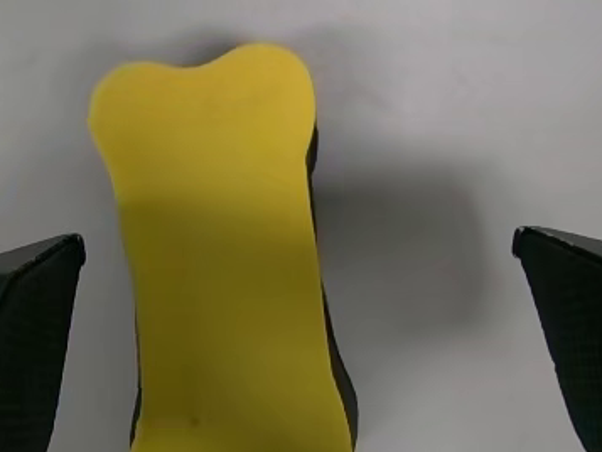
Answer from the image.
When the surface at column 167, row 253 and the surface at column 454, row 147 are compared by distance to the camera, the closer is the surface at column 167, row 253.
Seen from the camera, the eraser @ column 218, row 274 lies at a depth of 10.2 centimeters.
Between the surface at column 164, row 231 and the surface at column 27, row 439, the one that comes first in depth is the surface at column 27, row 439.
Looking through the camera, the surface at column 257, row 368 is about 10.2 centimeters away.
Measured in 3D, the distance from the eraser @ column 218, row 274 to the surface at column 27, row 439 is 3.7 centimeters.
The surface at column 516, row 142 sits 12.8 centimeters from the camera.
